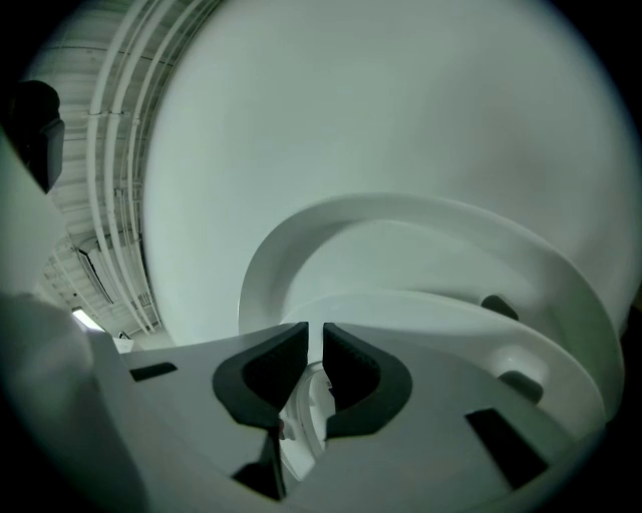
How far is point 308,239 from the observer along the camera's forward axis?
0.162 meters

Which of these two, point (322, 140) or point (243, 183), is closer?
point (322, 140)

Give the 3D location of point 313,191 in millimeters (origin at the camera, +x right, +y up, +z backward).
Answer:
(-4, 64, -153)

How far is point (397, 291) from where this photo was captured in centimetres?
12.1

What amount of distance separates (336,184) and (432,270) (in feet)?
0.375

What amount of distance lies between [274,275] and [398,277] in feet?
0.461

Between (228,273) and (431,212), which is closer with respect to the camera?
(431,212)

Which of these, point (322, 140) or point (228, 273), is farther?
point (228, 273)

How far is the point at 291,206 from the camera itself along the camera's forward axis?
168mm

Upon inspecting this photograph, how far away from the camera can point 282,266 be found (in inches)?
7.13

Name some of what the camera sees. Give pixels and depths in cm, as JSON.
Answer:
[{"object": "raised toilet seat", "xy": [432, 215], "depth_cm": 9.8}]

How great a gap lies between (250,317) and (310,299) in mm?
97

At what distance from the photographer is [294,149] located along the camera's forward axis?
157 mm

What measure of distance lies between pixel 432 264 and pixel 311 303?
126 mm

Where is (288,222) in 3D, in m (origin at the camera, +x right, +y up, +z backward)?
(-0.030, 0.031, -0.153)

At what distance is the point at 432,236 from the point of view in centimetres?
10.2

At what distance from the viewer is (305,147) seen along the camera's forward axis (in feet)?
0.494

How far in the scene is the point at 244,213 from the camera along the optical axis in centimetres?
21.2
